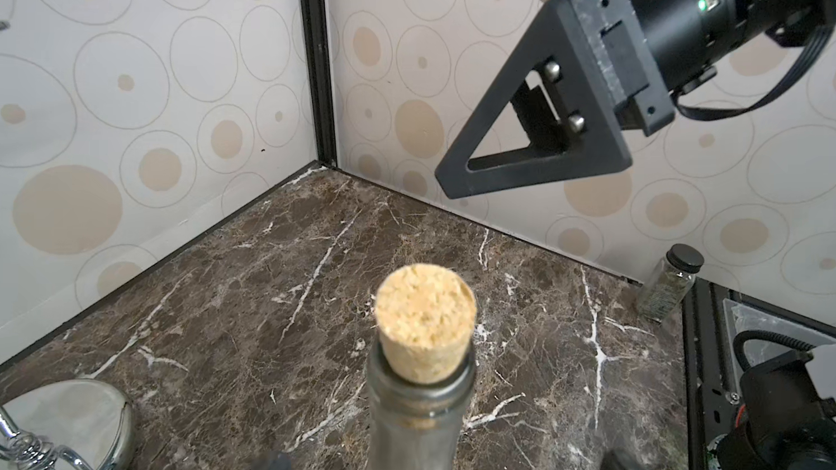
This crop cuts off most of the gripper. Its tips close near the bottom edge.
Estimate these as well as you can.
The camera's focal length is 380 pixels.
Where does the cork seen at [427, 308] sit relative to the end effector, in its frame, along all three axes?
0.4 centimetres to the left, 4.2 centimetres up and 0.6 centimetres forward, gripper frame.
